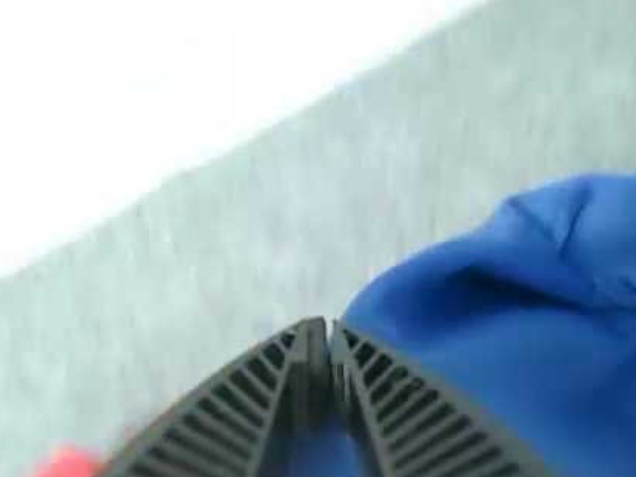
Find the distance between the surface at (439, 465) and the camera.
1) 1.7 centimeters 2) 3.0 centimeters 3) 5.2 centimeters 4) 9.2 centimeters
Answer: 4) 9.2 centimeters
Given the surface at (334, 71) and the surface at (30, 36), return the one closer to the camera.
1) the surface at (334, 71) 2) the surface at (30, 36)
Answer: 2) the surface at (30, 36)
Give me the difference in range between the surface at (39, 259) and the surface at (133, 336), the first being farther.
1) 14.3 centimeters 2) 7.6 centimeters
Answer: 2) 7.6 centimeters
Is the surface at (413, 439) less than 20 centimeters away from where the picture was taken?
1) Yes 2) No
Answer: 1) Yes
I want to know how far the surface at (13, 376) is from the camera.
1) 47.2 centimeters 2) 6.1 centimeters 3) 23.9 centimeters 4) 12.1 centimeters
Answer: 1) 47.2 centimeters
